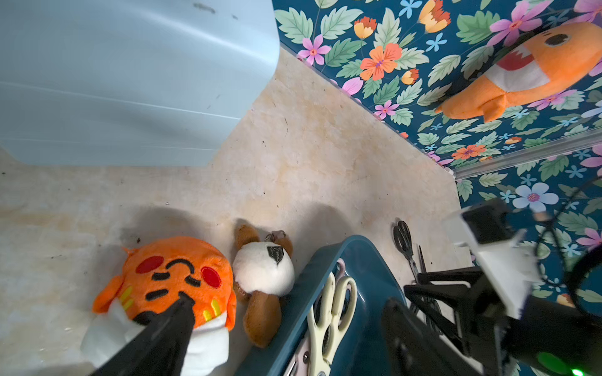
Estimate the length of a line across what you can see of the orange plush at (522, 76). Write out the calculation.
True size ≈ 8.9 cm
Edge pixels: (508, 53), (537, 100)
Size in pixels = √((537 − 508)² + (100 − 53)²) = 55 px
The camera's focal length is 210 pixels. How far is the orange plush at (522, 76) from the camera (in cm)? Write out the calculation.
Depth = focal length × true size / size in pixels = 210 × 8.9 / 55 = 34.0 cm
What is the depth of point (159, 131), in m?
0.15
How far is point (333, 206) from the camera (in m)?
0.35
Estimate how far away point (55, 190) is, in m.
0.17
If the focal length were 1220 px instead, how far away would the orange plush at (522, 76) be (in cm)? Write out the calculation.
Depth = focal length × true size / size in pixels = 1220 × 8.9 / 55 = 197.4 cm
